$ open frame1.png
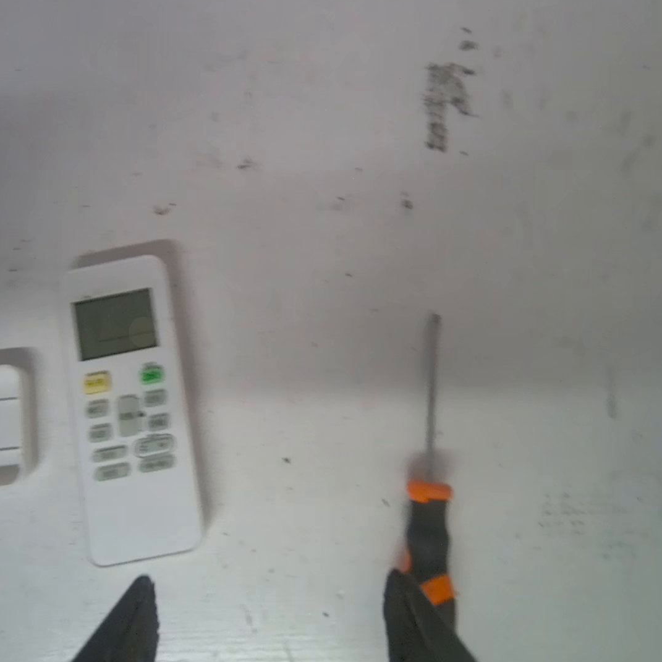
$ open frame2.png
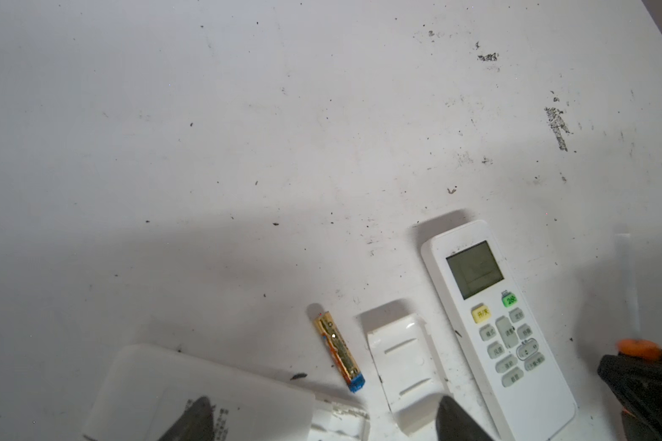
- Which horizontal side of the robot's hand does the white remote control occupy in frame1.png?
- left
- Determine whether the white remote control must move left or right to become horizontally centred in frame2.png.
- left
